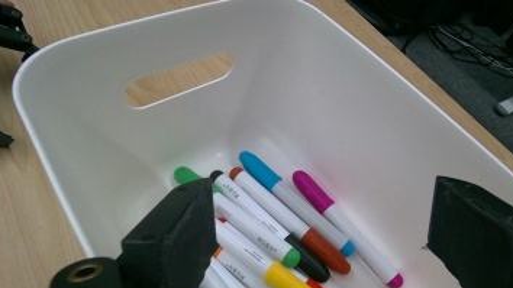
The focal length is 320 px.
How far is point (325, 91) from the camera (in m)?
0.25
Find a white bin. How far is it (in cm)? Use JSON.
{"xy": [312, 104], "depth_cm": 26.5}
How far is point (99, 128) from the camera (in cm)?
20.0
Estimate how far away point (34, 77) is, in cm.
14.3
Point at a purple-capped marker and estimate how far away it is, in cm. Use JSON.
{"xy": [307, 185], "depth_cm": 29.3}
